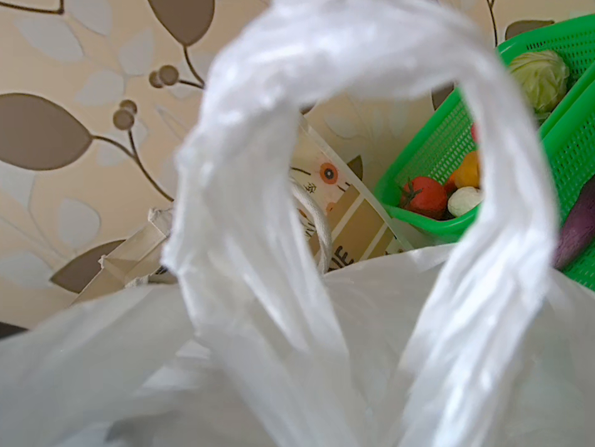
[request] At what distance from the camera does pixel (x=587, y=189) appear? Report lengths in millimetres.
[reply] approx. 408 millimetres
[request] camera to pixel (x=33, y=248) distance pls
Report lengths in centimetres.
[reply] approx. 69.1 centimetres
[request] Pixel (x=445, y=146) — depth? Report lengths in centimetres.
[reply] approx. 68.0 centimetres
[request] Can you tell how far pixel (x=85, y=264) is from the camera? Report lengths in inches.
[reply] approx. 28.1 inches
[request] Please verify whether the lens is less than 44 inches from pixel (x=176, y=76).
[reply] yes
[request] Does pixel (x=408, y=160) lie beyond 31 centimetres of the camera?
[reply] yes
